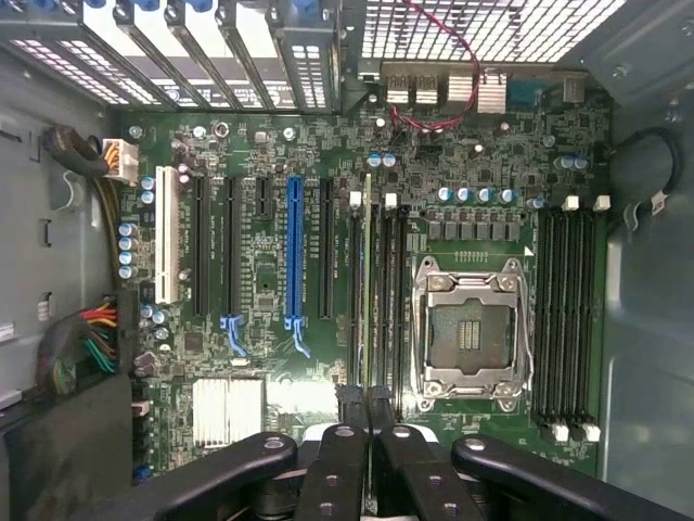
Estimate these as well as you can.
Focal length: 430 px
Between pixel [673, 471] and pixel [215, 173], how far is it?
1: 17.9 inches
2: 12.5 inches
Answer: 2
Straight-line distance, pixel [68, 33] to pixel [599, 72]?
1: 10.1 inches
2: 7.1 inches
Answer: 1
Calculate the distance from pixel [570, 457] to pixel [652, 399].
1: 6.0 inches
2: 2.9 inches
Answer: 2
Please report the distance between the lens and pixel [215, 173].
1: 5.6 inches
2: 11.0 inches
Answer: 2
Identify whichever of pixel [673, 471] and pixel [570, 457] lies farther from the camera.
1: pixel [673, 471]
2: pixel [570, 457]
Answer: 2
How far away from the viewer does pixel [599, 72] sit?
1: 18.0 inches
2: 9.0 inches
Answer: 2
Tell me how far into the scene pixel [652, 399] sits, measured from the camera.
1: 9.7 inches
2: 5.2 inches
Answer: 1
